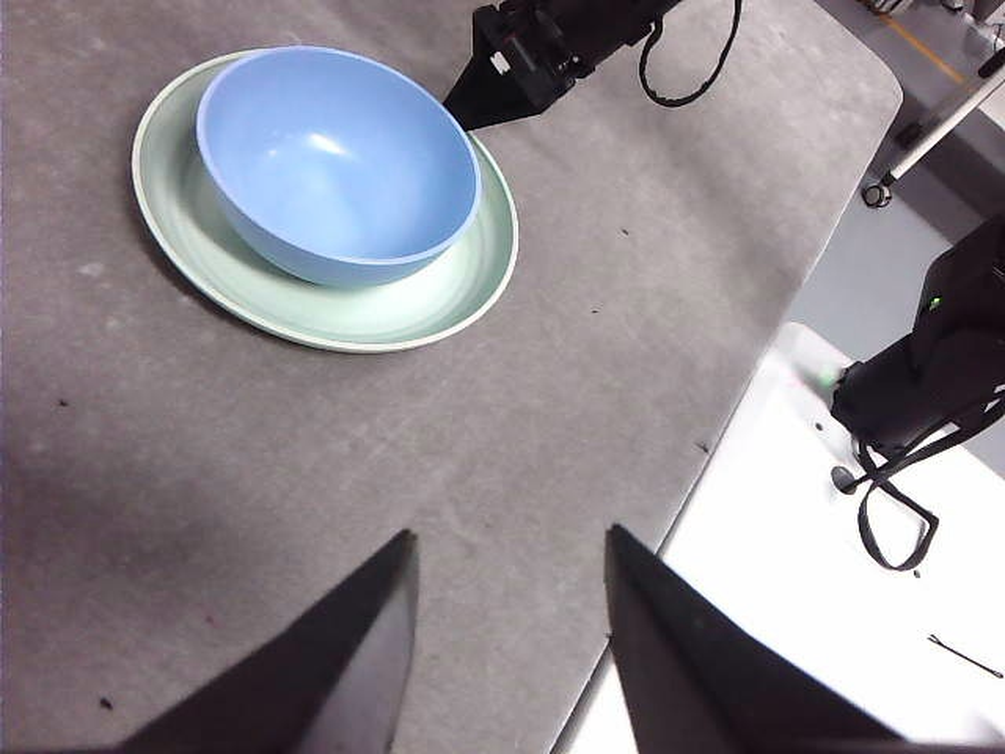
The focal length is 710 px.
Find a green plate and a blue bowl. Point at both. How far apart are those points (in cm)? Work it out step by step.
Green plate: at (410, 313), depth ≈ 39.0 cm
Blue bowl: at (343, 172), depth ≈ 40.9 cm
Difference across the image ≈ 9.2 cm
Depth difference = 40.9 − 39.0 = 1.9 cm
Straight-line distance = √(difference across the image² + depth difference²) = √(9.2² + 1.9²) = 9.4 cm
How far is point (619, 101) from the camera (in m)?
0.568
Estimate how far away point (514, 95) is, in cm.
43.7
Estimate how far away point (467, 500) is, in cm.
35.4
